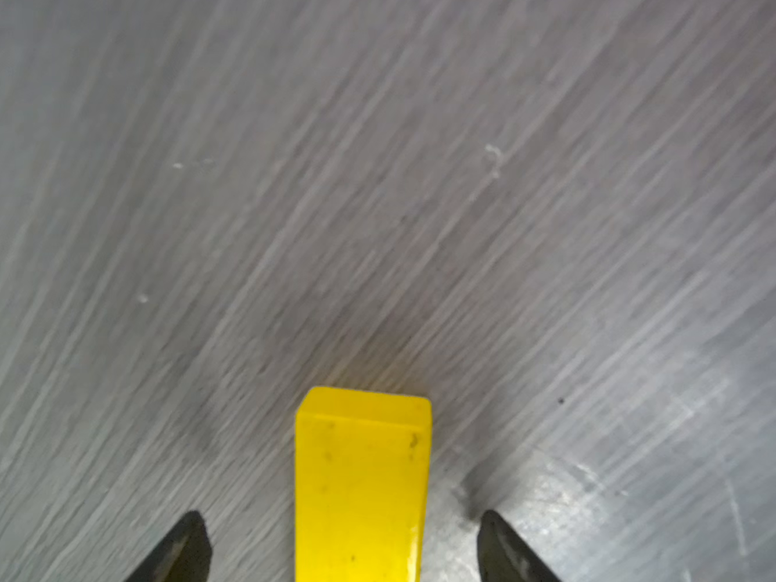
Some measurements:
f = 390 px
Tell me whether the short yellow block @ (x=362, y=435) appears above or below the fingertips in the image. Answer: above
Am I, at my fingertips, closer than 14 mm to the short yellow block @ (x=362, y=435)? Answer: no
